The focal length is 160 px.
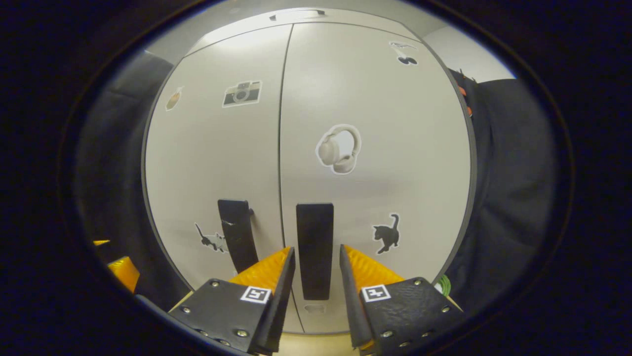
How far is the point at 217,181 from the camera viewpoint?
5.08 inches

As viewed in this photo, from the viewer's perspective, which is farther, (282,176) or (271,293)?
(282,176)

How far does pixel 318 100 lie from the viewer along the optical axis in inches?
4.77

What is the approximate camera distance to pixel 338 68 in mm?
119

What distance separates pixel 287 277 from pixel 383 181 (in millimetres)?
113

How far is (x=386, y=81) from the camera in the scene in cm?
12.0

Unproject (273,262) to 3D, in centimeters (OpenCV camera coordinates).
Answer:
(-3.3, 6.8, 10.1)

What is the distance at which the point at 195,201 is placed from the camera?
13.2 cm

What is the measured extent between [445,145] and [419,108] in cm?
5.2

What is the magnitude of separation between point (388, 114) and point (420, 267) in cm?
20.2

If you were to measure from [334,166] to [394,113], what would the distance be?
8.1 cm

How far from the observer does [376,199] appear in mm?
130

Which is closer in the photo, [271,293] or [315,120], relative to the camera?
[271,293]

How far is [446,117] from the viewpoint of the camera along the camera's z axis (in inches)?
4.87

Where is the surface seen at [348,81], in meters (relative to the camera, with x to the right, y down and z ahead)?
(0.029, -0.106, 0.120)

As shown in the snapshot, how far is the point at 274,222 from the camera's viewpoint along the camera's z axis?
0.133 metres

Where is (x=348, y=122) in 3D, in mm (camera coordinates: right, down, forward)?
(26, -56, 123)

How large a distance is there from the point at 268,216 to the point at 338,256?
0.259 feet

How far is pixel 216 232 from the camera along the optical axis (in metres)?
0.135

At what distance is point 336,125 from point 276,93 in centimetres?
6.5
